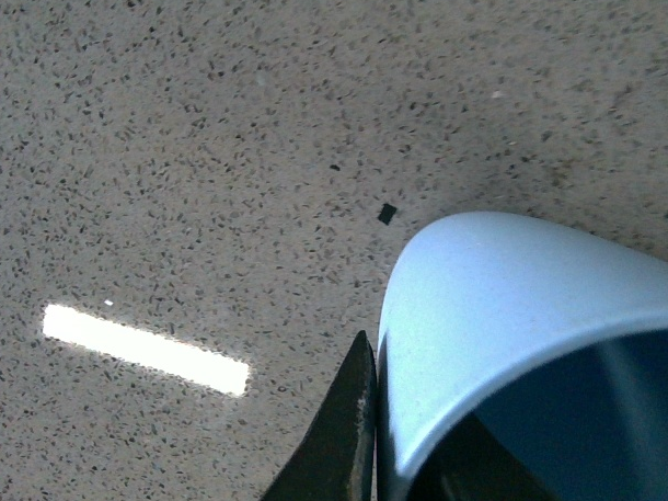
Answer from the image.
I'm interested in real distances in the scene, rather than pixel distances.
| d(pixel (372, 34), pixel (101, 292)) | 5.8 inches. |
| depth margin pixel (258, 417) over pixel (372, 34) | 1.1 inches. |
| camera-to-pixel (184, 131) distance | 6.5 inches. |
| farthest of pixel (537, 64) and pixel (199, 275) | Pixel (199, 275). |
| camera-to-pixel (101, 292) distance | 7.1 inches. |
